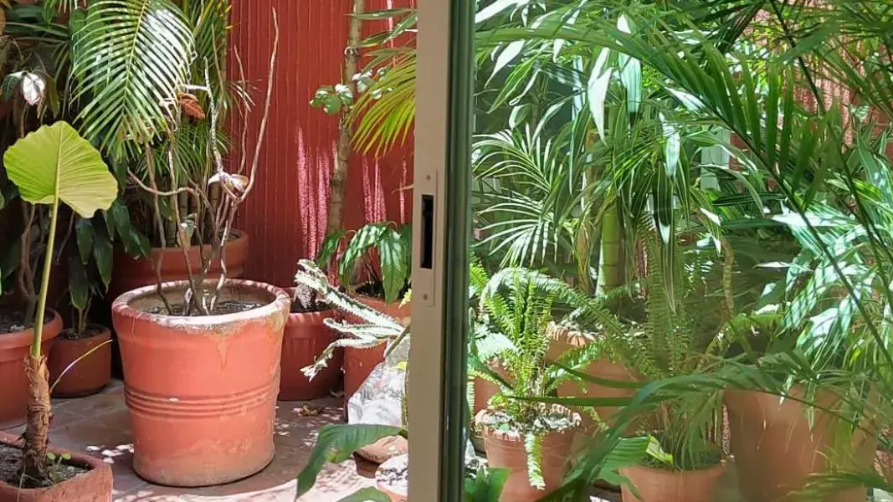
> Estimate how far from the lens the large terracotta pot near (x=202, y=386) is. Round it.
4.5 m.
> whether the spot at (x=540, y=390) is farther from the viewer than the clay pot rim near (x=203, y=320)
No.
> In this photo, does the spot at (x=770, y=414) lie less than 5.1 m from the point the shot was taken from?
Yes.
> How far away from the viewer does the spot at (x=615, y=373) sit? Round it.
2.8 m.
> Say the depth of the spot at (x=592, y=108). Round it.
2.8 m.
